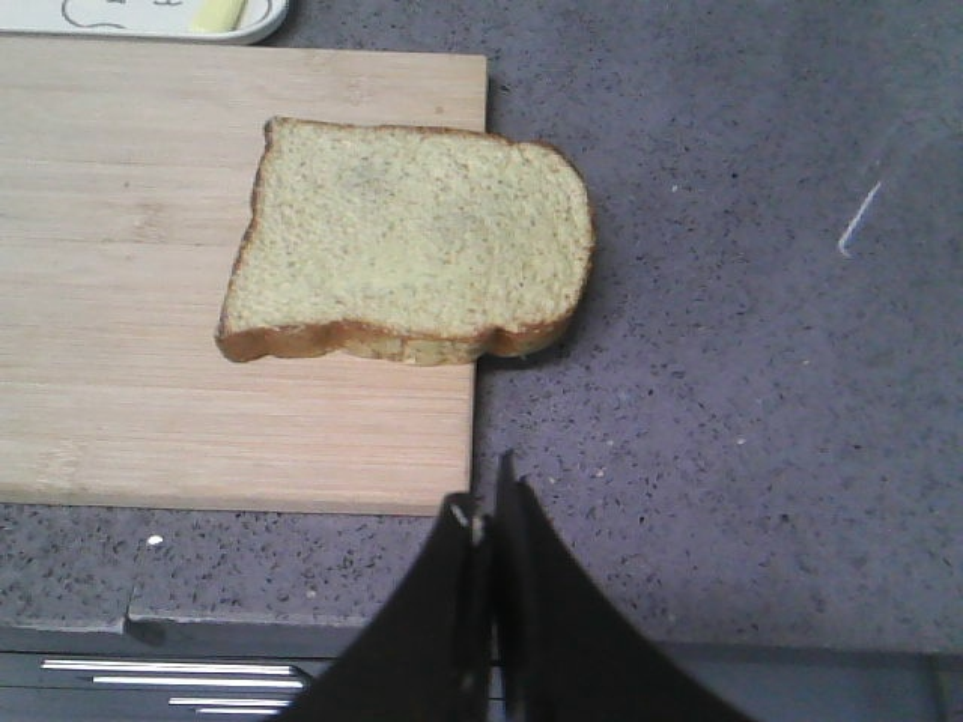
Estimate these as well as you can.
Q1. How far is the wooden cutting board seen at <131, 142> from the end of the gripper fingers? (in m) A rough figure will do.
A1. Around 0.31 metres to the wooden cutting board seen at <131, 142>.

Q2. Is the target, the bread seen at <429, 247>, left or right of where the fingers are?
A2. My answer: left.

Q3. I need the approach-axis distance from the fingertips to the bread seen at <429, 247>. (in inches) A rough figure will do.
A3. That'd be 8 inches.

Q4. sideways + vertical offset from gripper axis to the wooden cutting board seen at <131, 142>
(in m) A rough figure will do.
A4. The sideways and vertical offset from the gripper's axis to the wooden cutting board seen at <131, 142> is 0.16 metres left and 0.04 metres up.

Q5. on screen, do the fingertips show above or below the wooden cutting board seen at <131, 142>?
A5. The fingertips appear below the wooden cutting board seen at <131, 142> in the image.

